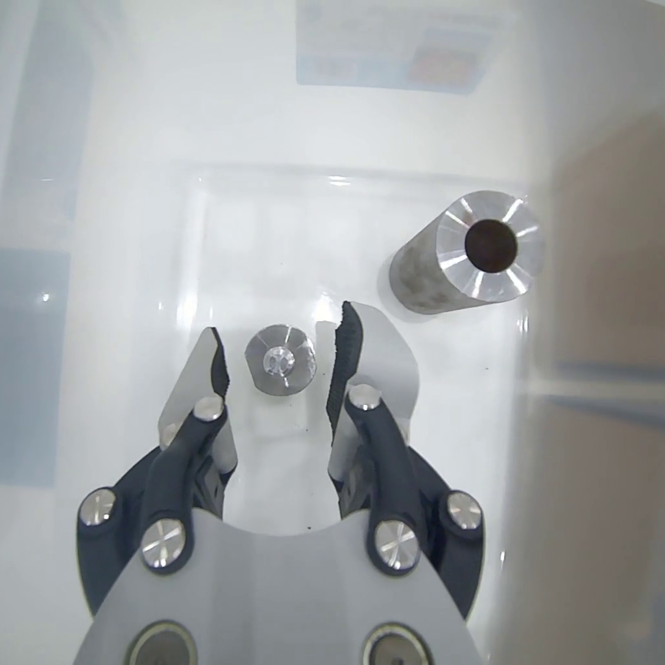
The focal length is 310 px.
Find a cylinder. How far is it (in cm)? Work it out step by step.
Location: (482, 253)
Opposite edges: (456, 200), (475, 305)
Size in the image = sqrt((475 - 456)**2 + (305 - 200)**2) = 107 px
True size ~ 3.6 cm
Depth = focal length * true size / size in the image = 310 * 3.6 / 107 = 10.4 cm
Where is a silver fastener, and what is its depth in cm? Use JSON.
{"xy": [165, 538], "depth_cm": 5.6}
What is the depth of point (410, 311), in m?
0.150
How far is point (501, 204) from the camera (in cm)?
9.9
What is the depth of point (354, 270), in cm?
15.2
